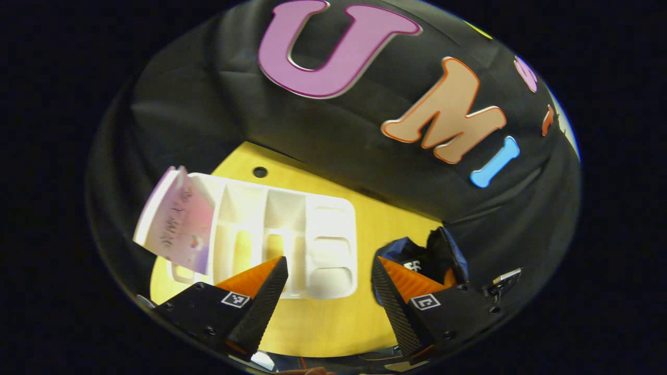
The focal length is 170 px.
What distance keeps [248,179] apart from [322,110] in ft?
1.142

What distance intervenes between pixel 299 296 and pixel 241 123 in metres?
0.567

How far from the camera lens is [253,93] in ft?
1.093

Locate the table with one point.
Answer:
[333, 323]

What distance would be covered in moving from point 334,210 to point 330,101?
278 millimetres

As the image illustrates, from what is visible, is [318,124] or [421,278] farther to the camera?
[318,124]

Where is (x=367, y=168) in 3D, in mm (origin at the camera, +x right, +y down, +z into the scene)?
(107, -80, 538)

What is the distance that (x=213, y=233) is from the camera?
219 mm

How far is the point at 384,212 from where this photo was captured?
69.5 cm

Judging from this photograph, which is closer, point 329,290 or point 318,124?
point 329,290

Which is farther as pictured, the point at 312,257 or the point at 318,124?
the point at 318,124

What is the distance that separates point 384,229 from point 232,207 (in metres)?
0.551

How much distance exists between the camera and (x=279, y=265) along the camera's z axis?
12.2 cm

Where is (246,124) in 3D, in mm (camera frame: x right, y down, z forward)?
(-287, -241, 449)

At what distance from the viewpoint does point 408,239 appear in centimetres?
50.9

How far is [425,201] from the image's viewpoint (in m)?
0.661

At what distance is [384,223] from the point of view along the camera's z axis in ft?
2.152

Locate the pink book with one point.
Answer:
(180, 224)

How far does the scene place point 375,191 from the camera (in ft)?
2.121
